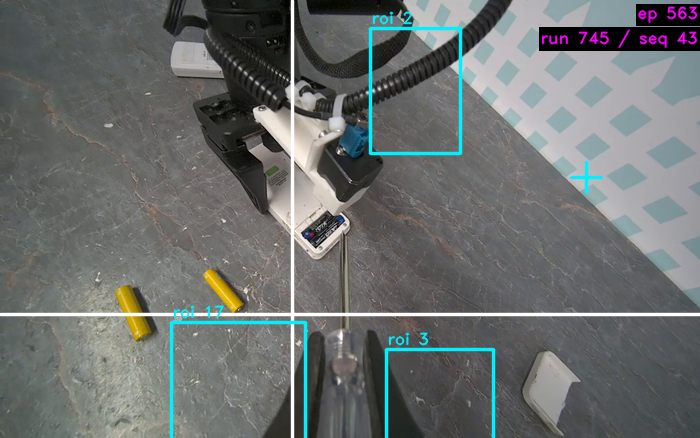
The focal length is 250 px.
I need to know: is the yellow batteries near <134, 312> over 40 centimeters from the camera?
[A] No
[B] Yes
A
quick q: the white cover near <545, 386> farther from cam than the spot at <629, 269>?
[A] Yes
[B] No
B
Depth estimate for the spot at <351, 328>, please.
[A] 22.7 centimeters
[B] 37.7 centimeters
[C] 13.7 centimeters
A
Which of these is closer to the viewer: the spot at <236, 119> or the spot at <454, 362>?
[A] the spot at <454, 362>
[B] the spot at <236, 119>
B
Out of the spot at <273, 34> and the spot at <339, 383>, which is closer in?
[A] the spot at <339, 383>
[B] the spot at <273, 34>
A
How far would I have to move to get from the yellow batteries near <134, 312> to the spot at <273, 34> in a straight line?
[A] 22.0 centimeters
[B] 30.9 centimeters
A
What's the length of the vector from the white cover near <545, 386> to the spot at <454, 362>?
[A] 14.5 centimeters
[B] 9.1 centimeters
B
